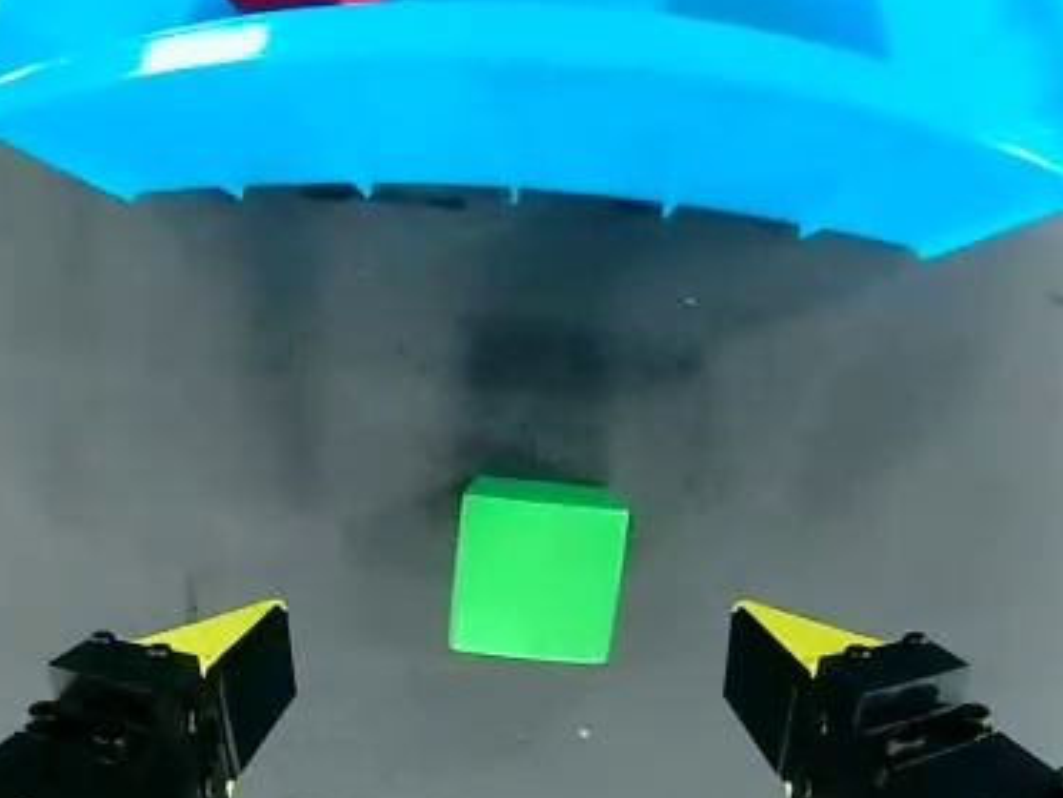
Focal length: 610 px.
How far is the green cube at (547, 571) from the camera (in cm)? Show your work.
True size ≈ 3.0 cm
Edge pixels: (455, 563), (620, 579)
Apparent size = sqrt((620 - 455)^2 + (579 - 563)^2) = 166 px
Depth = focal length * true size / apparent size = 610 * 3.0 / 166 = 11.0 cm
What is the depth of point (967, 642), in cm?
13.1
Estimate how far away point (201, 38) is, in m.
0.062
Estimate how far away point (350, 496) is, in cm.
13.4
